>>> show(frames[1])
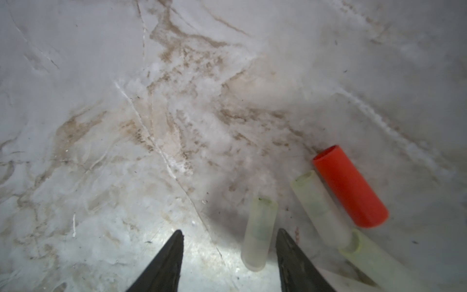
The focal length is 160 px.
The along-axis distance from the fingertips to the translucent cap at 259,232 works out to 0.7 cm.
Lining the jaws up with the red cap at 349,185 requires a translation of 6.0 cm right and 3.4 cm up.
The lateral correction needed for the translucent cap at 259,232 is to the right.
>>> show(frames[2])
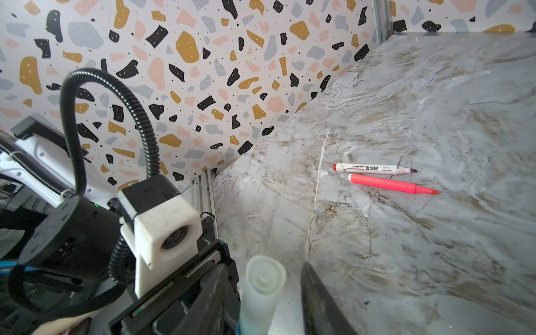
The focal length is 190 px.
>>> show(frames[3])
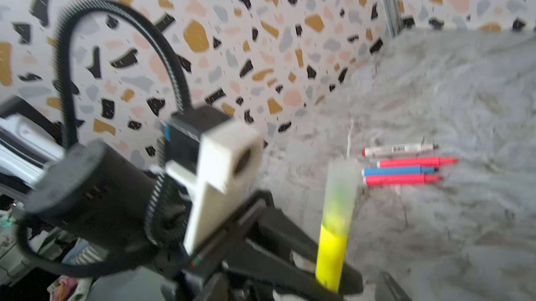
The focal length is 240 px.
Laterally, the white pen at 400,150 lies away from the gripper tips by 18.2 cm right.
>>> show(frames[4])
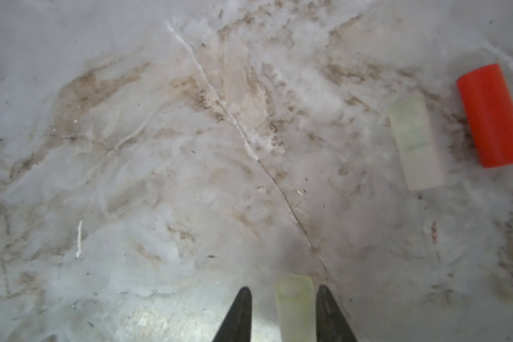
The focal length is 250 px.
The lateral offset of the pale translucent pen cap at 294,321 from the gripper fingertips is 0.6 cm right.
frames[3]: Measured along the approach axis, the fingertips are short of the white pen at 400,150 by 31.5 cm.
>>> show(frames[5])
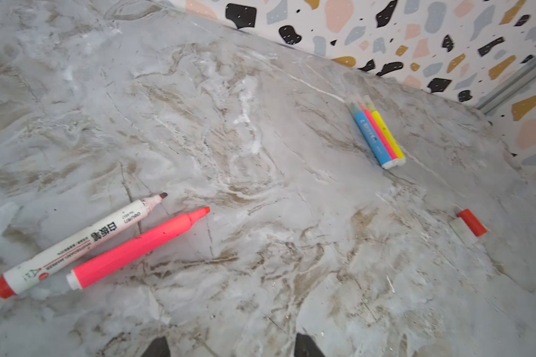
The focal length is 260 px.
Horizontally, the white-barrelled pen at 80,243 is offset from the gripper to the left.
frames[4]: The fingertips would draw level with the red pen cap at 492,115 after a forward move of 3.3 cm.
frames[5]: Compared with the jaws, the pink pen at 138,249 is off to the left.
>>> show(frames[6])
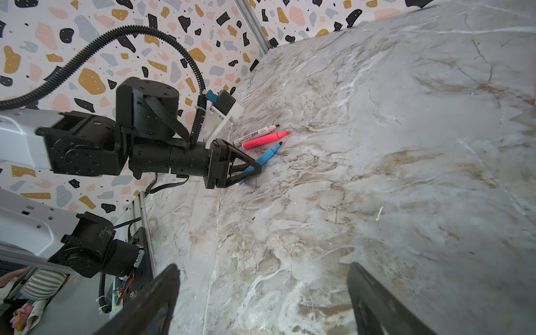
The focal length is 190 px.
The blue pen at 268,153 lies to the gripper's right.
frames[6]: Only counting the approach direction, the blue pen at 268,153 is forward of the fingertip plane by 28.1 cm.
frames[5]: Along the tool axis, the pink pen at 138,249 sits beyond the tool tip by 10.9 cm.
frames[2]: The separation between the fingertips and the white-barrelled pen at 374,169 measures 30.6 cm.
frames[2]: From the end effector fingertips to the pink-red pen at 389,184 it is 28.9 cm.
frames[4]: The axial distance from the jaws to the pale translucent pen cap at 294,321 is 0.8 cm.
